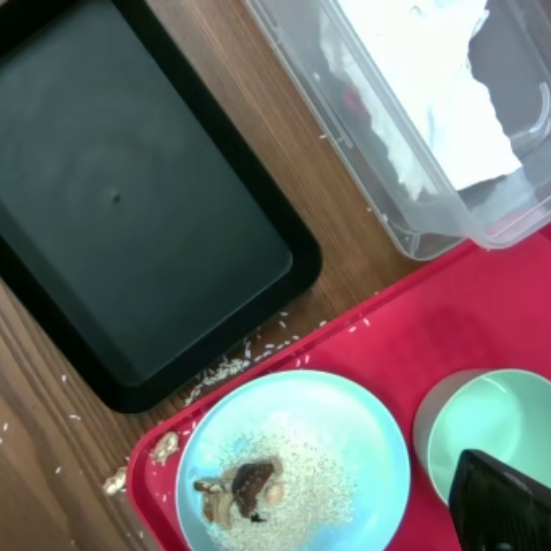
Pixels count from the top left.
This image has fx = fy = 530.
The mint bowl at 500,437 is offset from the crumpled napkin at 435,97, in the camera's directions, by 0.078 metres right, 0.266 metres down and 0.052 metres forward.
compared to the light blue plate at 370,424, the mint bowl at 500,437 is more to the right in this shot.
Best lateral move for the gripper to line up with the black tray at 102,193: left.
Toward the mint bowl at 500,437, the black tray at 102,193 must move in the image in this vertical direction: down.
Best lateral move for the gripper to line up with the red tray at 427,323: right.
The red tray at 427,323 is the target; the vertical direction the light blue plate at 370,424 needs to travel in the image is up.
